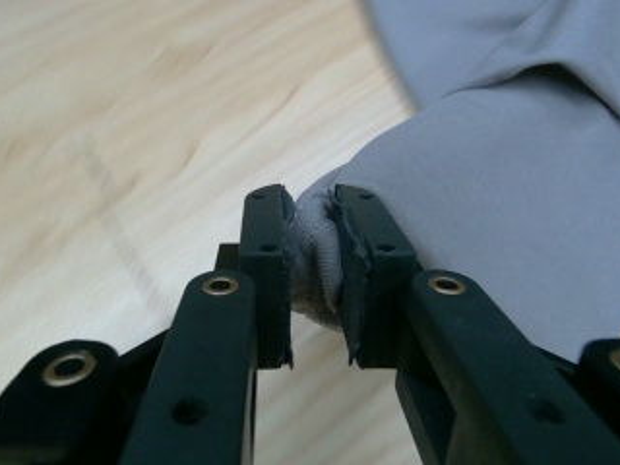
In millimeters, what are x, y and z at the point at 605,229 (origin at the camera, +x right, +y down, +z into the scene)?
(129, -1, 192)

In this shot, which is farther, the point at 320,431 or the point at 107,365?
the point at 320,431

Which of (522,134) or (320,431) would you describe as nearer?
(320,431)

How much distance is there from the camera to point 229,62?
0.793 ft

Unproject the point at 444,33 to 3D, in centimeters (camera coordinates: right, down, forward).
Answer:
(7.8, -11.5, 24.9)

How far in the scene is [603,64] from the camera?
0.224 metres

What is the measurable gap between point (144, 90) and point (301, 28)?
0.332 ft

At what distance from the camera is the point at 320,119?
22.0 cm

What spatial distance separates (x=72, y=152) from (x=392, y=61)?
18.1 cm

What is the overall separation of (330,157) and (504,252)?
0.089 meters

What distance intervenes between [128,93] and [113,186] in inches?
2.54

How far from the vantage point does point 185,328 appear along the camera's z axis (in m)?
0.065

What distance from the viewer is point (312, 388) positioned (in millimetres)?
156

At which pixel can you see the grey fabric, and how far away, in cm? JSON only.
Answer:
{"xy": [549, 194], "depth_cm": 20.0}

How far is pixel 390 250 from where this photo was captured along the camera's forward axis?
85mm

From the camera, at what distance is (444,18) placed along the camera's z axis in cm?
25.5

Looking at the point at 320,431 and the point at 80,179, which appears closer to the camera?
the point at 320,431

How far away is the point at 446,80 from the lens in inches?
9.13
